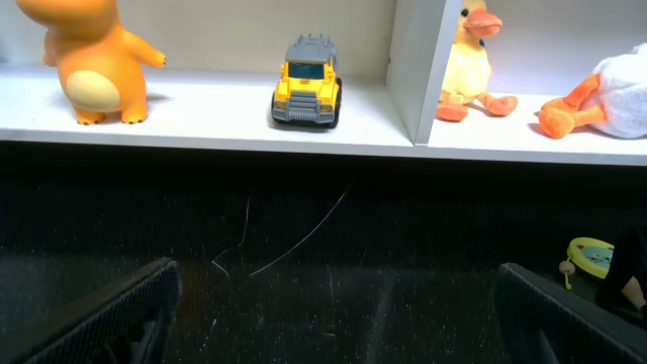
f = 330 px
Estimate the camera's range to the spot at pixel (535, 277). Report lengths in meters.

From the lens, the spot at pixel (535, 277) is about 0.085 meters away.

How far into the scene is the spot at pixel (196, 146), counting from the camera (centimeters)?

From the lens, the spot at pixel (196, 146) is about 29.6 centimeters away.

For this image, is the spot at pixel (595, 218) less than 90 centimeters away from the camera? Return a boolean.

true

